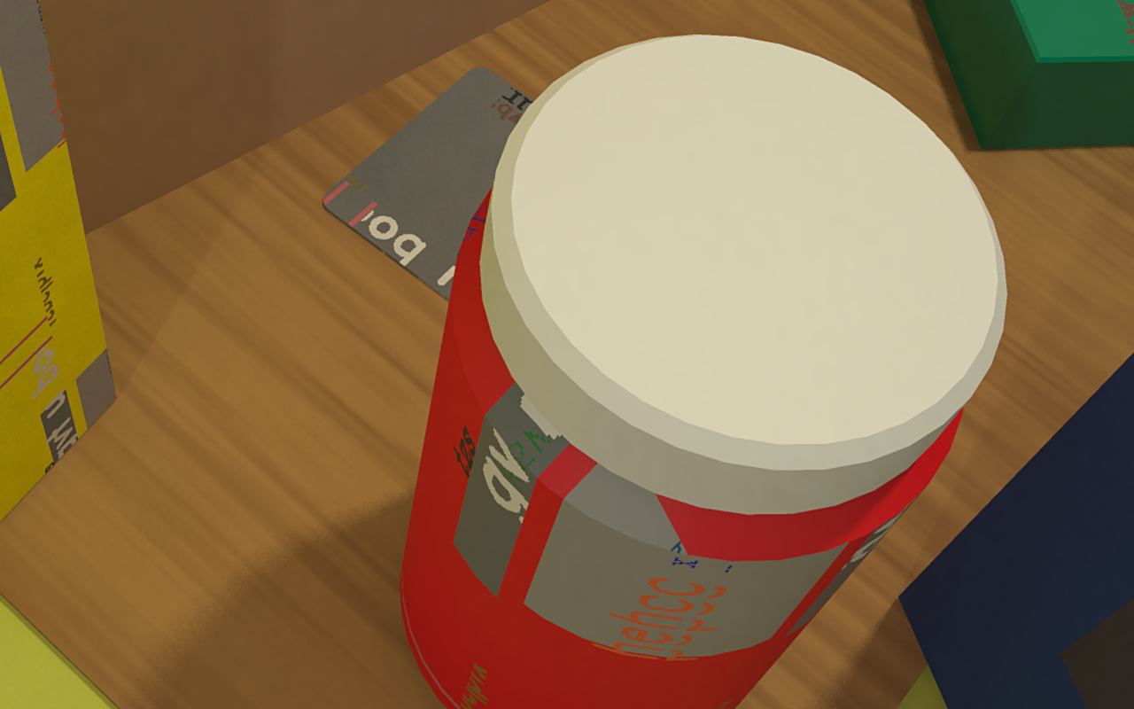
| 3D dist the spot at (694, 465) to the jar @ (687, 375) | 0.4 inches |
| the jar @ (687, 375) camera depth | 6.0 inches |
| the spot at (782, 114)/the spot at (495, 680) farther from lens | The spot at (495, 680) |
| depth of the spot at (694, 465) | 6.0 inches |
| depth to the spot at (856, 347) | 6.3 inches |
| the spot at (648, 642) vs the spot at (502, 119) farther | The spot at (502, 119) |
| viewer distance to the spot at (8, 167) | 7.8 inches |
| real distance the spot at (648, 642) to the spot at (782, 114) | 2.7 inches |
